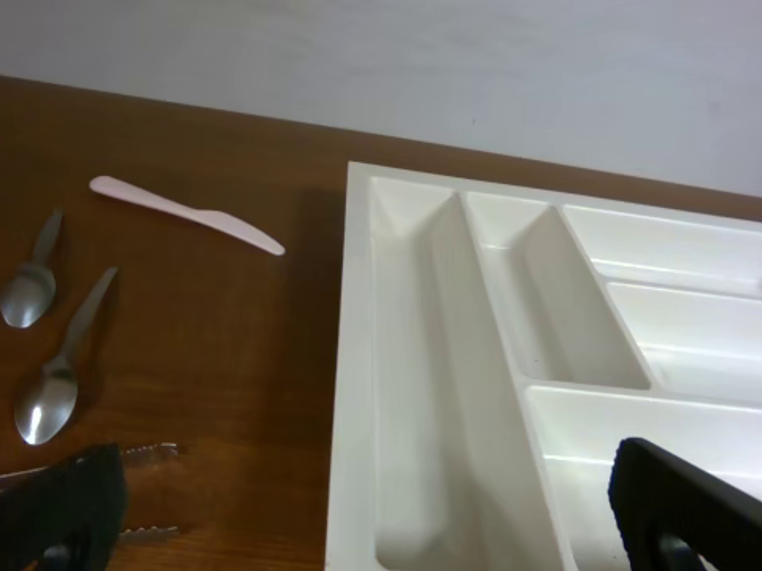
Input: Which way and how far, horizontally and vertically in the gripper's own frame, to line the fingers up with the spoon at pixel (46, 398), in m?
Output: You'd move 0.161 meters left and 0.089 meters down.
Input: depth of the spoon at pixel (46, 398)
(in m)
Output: I'd say 0.253 meters.
